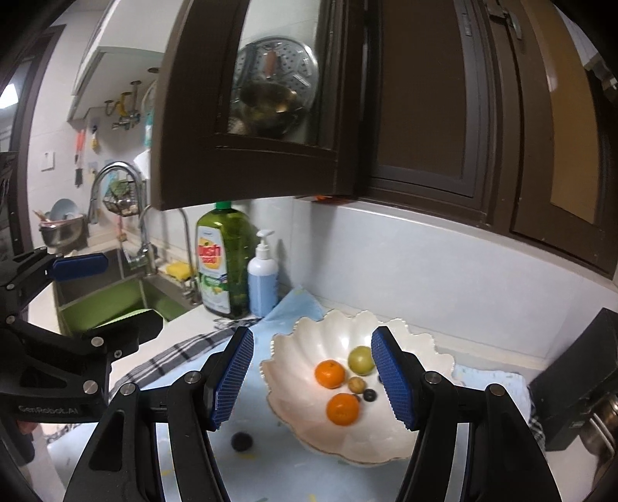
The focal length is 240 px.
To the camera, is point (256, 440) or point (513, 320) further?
point (513, 320)

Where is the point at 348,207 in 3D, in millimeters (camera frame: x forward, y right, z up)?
(398, 62, 101)

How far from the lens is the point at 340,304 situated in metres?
0.463

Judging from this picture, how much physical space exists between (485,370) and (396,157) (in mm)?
481

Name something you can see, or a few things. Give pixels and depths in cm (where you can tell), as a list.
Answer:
- green fruit [360,359]: 33.9 cm
- black box [579,379]
- dark berry [241,441]: 21.7 cm
- white shell-shaped bowl [294,371]: 33.7 cm
- small tan fruit [355,384]: 31.2 cm

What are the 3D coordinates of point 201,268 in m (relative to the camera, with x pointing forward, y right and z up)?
(0.447, -0.224, -0.005)

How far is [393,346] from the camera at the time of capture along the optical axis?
0.320 ft

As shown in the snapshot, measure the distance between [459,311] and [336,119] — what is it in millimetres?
383

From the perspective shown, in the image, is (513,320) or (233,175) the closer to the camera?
(233,175)

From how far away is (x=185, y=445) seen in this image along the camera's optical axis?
4.3cm

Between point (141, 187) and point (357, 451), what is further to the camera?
point (141, 187)

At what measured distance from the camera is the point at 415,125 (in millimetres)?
420

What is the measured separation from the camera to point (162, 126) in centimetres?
15.5

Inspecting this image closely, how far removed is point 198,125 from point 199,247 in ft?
0.959

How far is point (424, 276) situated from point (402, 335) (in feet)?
0.363

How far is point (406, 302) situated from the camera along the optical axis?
399 mm

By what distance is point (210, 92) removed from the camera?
0.174 metres

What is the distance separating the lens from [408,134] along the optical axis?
43.5 centimetres
